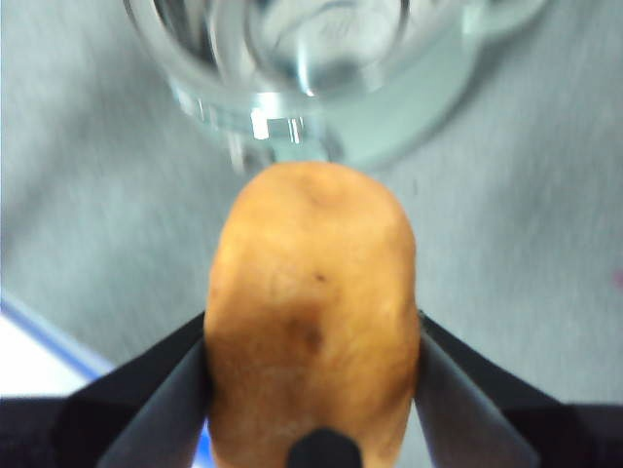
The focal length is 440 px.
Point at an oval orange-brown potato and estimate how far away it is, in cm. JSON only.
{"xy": [312, 331], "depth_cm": 8.6}
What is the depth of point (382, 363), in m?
0.091
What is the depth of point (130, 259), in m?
0.409
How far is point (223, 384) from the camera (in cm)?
9.7
